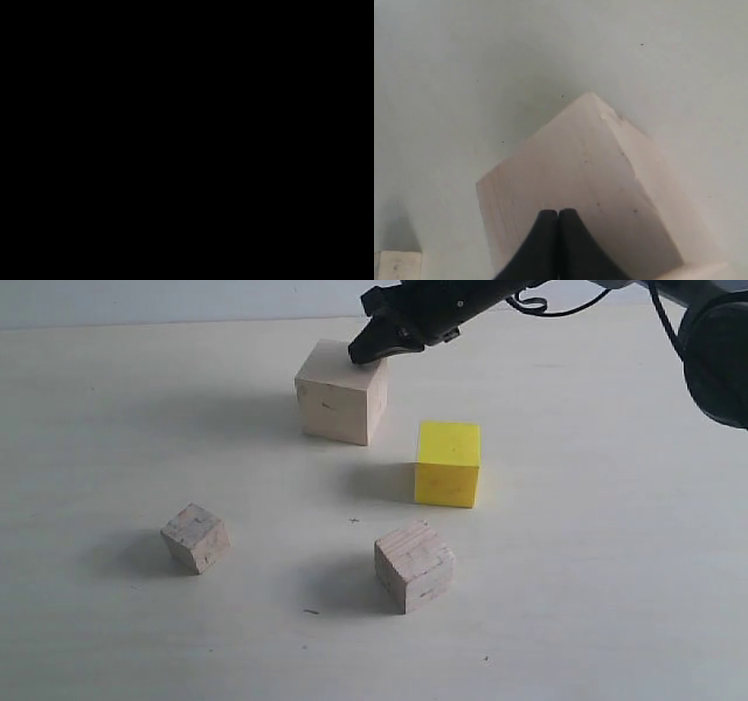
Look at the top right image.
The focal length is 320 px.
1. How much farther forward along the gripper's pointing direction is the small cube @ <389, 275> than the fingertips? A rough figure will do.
13 centimeters.
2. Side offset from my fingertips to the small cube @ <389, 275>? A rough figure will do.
15 centimeters to the left.
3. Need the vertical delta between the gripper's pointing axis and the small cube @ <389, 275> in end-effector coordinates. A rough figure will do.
13 centimeters down.
